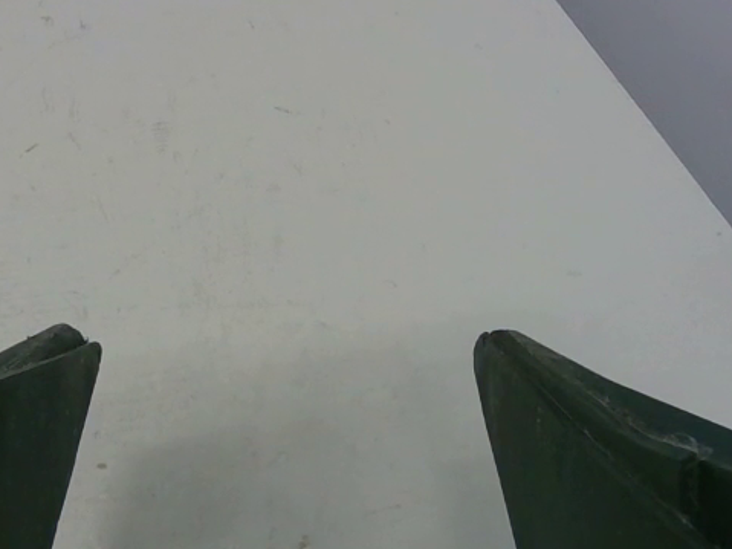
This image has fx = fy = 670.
Checking the spot at (95, 471) against the spot at (615, 435), the one with less depth is the spot at (615, 435).
Checking the spot at (381, 401) against the spot at (274, 23), the one with less depth is the spot at (381, 401).
Checking the spot at (51, 490) against the spot at (211, 445), the one with less depth is the spot at (51, 490).
Along the camera's viewing axis, the spot at (207, 234) is 243 millimeters out.
